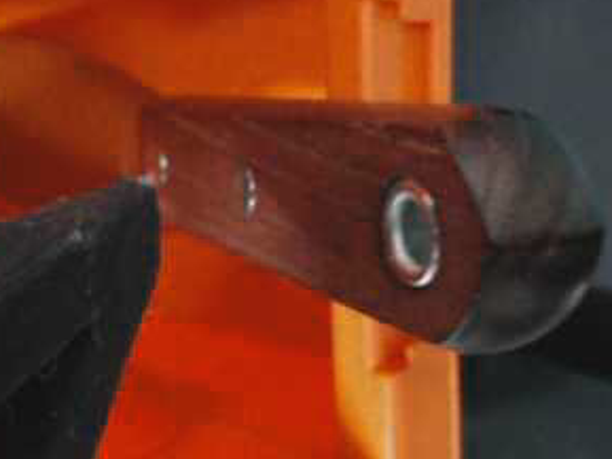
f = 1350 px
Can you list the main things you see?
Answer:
A wooden handle, an orange container, a black gripper finger
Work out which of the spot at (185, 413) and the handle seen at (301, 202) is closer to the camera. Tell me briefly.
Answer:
Closer: the handle seen at (301, 202)
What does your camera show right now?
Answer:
A reddish-brown wooden handle with metal rivets and a dark rounded end sticks out in front of an orange container, with a black gripper finger at the left.
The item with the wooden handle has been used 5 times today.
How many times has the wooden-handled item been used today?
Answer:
5 times
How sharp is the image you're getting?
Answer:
Rather soft and slightly blurry
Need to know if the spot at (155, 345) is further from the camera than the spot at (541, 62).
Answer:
Nope.
